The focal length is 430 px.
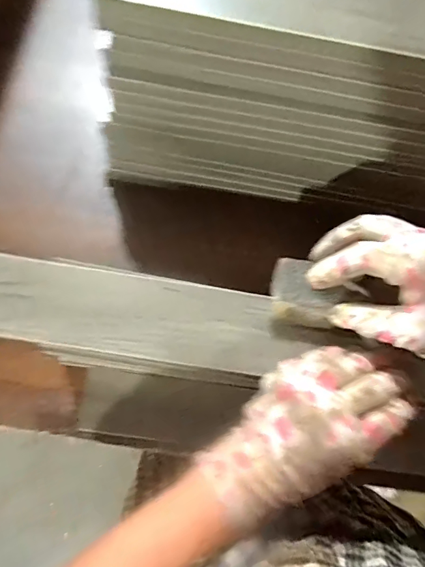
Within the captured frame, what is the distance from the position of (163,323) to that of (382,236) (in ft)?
0.555

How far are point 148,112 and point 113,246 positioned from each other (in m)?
0.167

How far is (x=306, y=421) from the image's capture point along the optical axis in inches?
10.90

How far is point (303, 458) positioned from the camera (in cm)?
27.7

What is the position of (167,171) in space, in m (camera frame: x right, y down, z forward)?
(-0.052, -0.127, 0.480)

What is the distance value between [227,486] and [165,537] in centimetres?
5.1

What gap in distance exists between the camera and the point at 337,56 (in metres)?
0.306

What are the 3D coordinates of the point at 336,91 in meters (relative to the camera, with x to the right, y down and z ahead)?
(0.098, -0.153, 0.334)

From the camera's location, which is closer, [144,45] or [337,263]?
[337,263]

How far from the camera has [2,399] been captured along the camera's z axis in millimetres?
445

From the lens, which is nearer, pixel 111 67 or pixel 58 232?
pixel 111 67

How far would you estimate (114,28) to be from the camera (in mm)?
307

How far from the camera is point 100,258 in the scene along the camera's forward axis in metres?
0.479

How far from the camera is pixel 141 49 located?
32.2 centimetres

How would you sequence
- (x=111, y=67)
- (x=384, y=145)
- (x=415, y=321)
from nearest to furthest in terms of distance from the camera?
(x=415, y=321)
(x=111, y=67)
(x=384, y=145)

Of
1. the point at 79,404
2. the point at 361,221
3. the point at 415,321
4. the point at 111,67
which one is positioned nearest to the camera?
the point at 415,321

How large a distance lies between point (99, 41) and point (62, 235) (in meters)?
0.231

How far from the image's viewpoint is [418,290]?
0.266 metres

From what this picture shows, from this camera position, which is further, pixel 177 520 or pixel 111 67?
pixel 111 67

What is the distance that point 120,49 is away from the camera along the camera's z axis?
1.051 ft

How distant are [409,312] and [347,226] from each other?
0.073m

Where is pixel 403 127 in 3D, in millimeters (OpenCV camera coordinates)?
(161, -132, 357)

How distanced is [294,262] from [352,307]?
0.061 m
